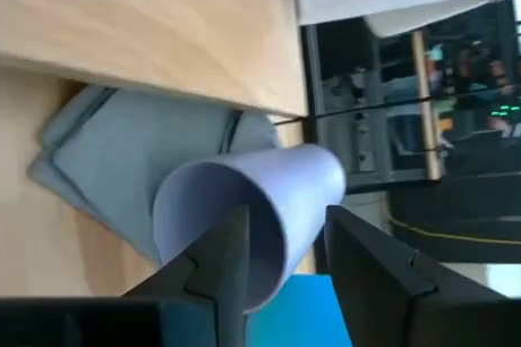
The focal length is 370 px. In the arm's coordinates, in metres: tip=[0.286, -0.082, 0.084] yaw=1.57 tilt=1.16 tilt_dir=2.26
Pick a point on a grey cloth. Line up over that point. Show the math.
Grey cloth: at (113, 160)
Going straight down, the gripper lands at: (73, 231)
Gap right in the picture ≈ 0.012 m
Gap up in the picture ≈ 0.033 m
Picture right, in the arm's axes = (cos(yaw), sin(yaw)) = (cos(1.57), sin(1.57)) = (0.001, 1.000)
Picture up, in the arm's axes = (-sin(yaw), cos(yaw)) = (-1.000, 0.001)
Move = gap right × picture right + gap up × picture up = 0.012 × (0.001, 1.000) + 0.033 × (-1.000, 0.001) = (-0.033, 0.012) m
Target = tip + move = (0.286, -0.082) + (-0.033, 0.012) = (0.253, -0.070) m
Length of the move = √((-0.033)² + 0.012²) = 0.035 m
Lined up before the move (within 0.02 m)? 0.035 ≥ 0.02, so no
